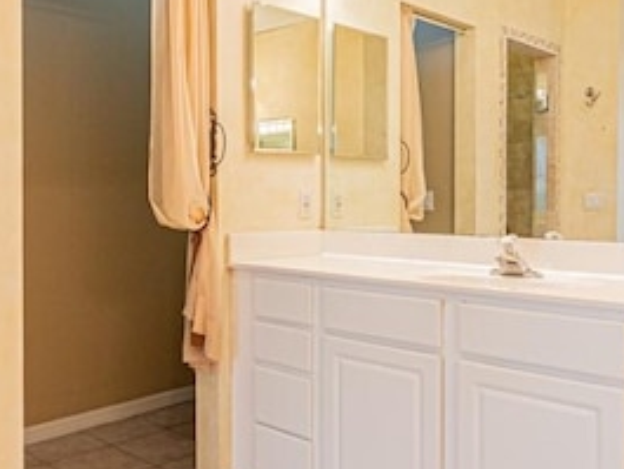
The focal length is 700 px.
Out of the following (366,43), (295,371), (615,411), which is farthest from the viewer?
(366,43)

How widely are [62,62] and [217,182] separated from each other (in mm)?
1317

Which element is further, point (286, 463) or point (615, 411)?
point (286, 463)

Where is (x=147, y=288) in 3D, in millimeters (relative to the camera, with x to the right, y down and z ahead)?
(-912, 293, 3716)

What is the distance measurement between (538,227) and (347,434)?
0.95 meters

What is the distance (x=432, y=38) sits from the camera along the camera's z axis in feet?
8.83

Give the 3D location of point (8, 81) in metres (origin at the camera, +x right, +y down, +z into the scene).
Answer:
(-0.85, -0.43, 1.83)

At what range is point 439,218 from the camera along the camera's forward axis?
268 centimetres

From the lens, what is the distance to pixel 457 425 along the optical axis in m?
1.99

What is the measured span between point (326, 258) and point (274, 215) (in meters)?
0.27

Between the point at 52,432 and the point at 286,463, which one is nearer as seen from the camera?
the point at 286,463

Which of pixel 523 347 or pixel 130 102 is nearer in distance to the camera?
pixel 523 347

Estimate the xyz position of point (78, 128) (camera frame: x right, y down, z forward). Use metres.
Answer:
(-1.17, -0.53, 3.32)

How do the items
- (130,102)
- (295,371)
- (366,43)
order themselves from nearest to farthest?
(295,371)
(366,43)
(130,102)

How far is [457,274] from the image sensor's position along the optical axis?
2.42 meters

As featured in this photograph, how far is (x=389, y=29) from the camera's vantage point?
2.78 meters

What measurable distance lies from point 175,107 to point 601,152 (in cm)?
140

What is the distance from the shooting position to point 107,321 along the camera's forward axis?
11.5ft

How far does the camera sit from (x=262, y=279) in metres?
2.47

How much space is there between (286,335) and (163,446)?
118cm

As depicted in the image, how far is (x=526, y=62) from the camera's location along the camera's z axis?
2.50m

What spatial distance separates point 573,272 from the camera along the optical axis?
2.37m

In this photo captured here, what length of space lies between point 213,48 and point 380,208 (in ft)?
2.97
